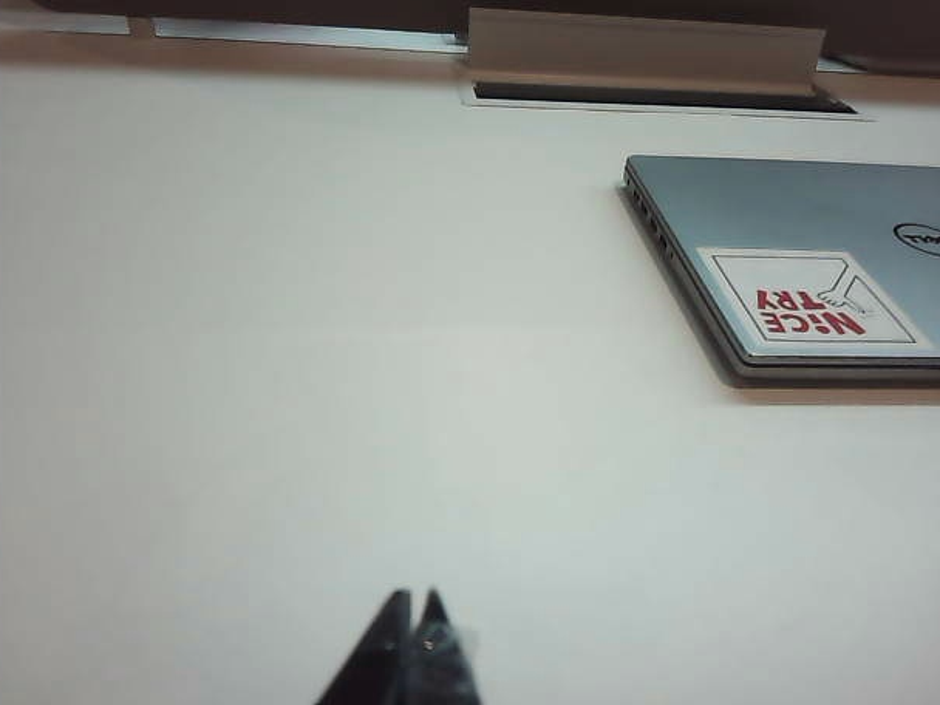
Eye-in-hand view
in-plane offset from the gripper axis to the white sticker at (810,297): Right: 174 mm / down: 78 mm.
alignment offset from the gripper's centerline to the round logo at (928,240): Right: 273 mm / down: 76 mm.
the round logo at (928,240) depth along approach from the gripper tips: 337 mm.
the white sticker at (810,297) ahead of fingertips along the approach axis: 262 mm.
